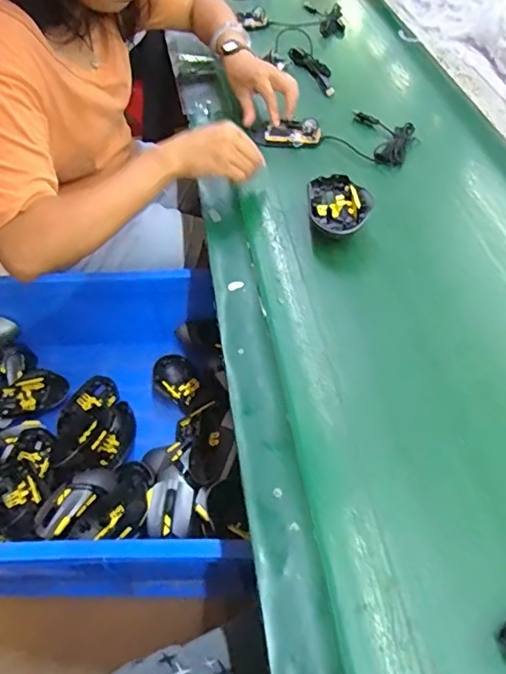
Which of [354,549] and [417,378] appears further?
[417,378]

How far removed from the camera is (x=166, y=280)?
0.864 meters

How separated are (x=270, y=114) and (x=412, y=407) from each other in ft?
1.621

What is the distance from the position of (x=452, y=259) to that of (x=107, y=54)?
1.934 ft

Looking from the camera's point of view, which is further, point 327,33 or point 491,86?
point 327,33

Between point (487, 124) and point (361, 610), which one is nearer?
point (361, 610)

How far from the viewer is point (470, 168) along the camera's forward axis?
694mm

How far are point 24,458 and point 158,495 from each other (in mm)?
259

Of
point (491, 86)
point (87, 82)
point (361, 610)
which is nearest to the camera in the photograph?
point (361, 610)

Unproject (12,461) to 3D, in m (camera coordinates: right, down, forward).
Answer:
(-0.362, 0.186, 0.798)

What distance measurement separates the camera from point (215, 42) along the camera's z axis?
83.0 centimetres

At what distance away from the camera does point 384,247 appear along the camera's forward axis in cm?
63.2

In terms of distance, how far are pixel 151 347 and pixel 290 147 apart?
417 mm

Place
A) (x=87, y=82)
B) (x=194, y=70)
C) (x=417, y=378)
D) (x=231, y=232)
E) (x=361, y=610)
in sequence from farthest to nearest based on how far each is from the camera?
1. (x=194, y=70)
2. (x=87, y=82)
3. (x=231, y=232)
4. (x=417, y=378)
5. (x=361, y=610)

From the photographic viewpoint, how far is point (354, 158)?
2.426 ft

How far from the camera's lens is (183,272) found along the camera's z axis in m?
0.848

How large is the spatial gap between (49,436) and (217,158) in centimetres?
50.6

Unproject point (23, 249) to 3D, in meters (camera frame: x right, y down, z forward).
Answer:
(-0.267, -0.102, 0.606)

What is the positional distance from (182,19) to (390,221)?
1.769 ft

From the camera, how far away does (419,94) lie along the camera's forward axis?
0.813m

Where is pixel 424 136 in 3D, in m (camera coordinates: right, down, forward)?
(0.249, -0.292, 0.750)

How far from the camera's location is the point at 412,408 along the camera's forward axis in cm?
51.3

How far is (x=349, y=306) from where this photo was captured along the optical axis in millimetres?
590
